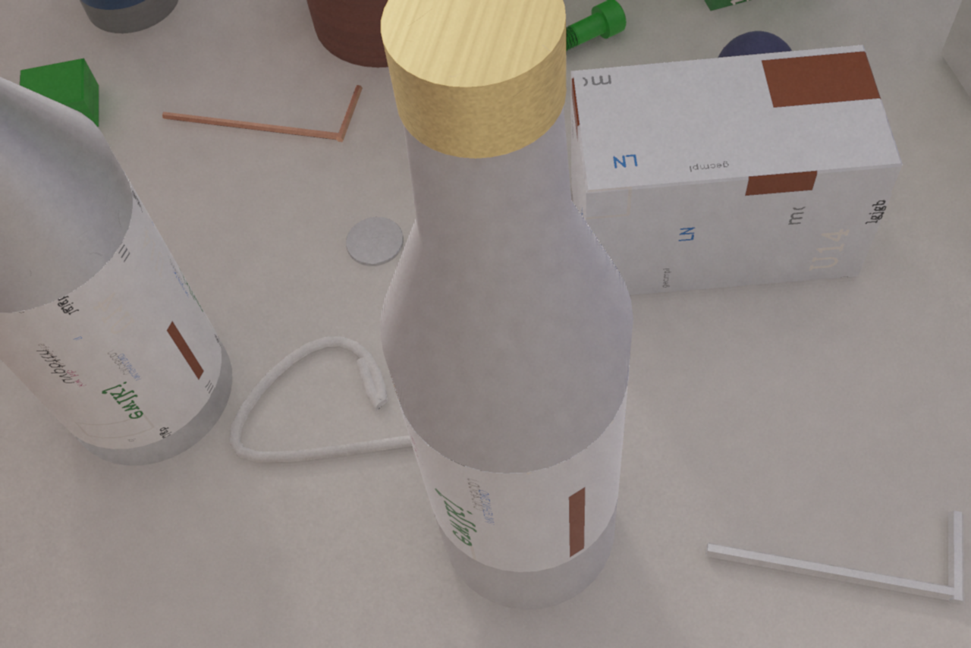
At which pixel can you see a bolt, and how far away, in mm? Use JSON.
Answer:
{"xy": [597, 24], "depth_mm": 476}

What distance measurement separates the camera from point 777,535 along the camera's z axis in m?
0.360

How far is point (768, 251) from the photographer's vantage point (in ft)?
1.287

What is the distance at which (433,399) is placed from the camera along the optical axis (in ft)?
0.774

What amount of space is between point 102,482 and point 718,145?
0.252 meters

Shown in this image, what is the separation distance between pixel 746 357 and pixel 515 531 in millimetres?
146

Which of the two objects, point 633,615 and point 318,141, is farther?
point 318,141

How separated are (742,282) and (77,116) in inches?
9.63

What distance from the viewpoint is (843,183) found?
359mm

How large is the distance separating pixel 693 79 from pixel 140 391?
8.68 inches

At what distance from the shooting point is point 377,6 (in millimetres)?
456

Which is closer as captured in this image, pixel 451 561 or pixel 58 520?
pixel 451 561

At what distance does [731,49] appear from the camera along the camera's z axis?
1.433 feet

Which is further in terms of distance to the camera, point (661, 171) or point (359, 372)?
point (359, 372)

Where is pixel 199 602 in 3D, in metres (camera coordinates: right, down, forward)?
(-0.098, 0.095, 0.363)

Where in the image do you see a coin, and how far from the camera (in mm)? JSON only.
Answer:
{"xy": [375, 241], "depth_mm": 434}

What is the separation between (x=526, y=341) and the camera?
0.219m

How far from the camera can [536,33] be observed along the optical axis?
0.169m

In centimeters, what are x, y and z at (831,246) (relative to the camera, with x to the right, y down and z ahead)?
(12.8, -2.9, 39.1)
